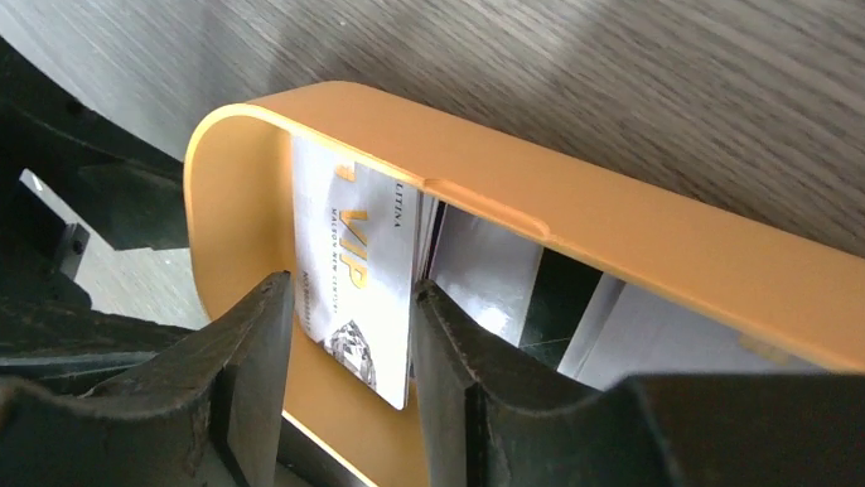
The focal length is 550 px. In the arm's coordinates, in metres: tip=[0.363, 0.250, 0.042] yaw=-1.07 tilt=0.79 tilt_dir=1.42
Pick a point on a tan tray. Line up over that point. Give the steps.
Tan tray: at (806, 297)
Spot straight below the gripper: (365, 277)
Offset right in the picture ≈ 0.092 m
Offset up in the picture ≈ 0.031 m (as if seen from straight overhead; perspective puts the point's pixel below the landing spot)
Picture right, in the arm's axes = (cos(yaw), sin(yaw)) = (cos(-1.07), sin(-1.07)) = (0.480, -0.877)
Picture up, in the arm's axes = (-sin(yaw), cos(yaw)) = (0.877, 0.480)
Move = offset right × picture right + offset up × picture up = 0.092 × (0.480, -0.877) + 0.031 × (0.877, 0.480) = (0.071, -0.066) m
Goal = tip + move = (0.363, 0.250) + (0.071, -0.066) = (0.434, 0.184) m
Length of the move = √(0.071² + (-0.066)²) = 0.097 m
Lined up before the move (within 0.02 m)? 0.097 ≥ 0.02, so no
